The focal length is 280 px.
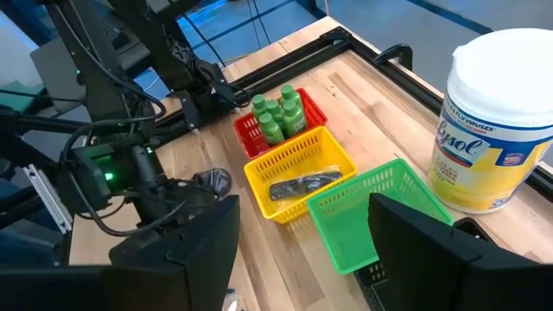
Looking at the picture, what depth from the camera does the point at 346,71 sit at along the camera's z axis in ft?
2.080

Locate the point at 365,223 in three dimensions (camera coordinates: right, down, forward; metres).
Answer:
(0.123, 0.098, 0.412)

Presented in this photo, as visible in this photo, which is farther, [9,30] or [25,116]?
[9,30]

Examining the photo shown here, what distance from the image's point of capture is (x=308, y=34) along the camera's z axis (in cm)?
76.4

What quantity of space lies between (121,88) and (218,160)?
0.246m

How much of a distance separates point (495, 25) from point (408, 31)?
1.784 feet

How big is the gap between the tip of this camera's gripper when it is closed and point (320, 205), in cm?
31.1

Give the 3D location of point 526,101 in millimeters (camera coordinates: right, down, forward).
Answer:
(201, -46, 228)

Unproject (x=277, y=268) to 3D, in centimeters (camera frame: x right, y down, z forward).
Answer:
(-0.7, 16.4, 41.1)

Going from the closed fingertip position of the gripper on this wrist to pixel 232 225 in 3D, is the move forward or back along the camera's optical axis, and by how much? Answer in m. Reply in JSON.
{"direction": "back", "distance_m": 0.018}

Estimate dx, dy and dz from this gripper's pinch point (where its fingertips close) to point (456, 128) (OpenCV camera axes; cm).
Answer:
(17.0, -4.8, 17.9)

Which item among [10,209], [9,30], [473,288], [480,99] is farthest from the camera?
[9,30]

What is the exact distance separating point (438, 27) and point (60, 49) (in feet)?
7.457

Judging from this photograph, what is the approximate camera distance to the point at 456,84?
268mm

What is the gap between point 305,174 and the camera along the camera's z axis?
489 millimetres

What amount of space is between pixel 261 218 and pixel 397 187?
0.729ft

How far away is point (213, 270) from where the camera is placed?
0.075 metres

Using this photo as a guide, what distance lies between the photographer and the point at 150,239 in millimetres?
347

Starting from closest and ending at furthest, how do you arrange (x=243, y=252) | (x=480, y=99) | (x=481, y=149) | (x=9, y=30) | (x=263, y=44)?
(x=480, y=99) → (x=481, y=149) → (x=243, y=252) → (x=263, y=44) → (x=9, y=30)

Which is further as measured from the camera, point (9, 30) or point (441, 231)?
point (9, 30)

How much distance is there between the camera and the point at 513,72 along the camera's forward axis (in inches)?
9.57

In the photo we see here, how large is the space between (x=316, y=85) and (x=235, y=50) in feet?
7.157

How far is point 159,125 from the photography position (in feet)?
2.209

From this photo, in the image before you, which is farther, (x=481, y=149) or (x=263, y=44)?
(x=263, y=44)

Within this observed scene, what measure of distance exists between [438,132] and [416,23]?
7.196 feet

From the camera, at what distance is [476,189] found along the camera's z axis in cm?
33.4

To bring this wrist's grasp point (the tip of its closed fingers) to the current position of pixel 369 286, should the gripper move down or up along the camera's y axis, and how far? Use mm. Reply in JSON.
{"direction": "down", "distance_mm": 140}
